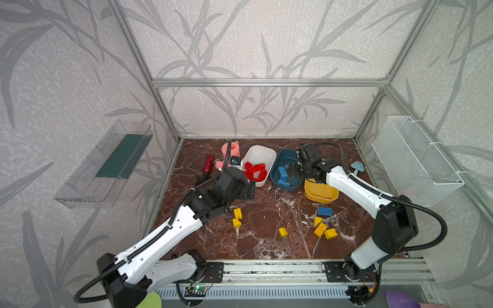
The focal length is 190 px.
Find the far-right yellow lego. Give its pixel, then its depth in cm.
(330, 233), 83.0 cm
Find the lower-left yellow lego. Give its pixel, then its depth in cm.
(237, 224), 85.4 cm
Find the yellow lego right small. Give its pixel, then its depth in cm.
(318, 220), 86.4 cm
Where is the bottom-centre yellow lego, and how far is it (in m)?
(283, 232), 0.828 m
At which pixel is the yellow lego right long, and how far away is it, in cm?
(321, 228), 85.5 cm
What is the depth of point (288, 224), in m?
0.875
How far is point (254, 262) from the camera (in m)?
0.781
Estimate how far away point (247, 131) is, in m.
1.243
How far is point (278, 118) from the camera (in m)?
1.167
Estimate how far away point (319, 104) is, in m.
1.091
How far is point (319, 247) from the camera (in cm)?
81.9
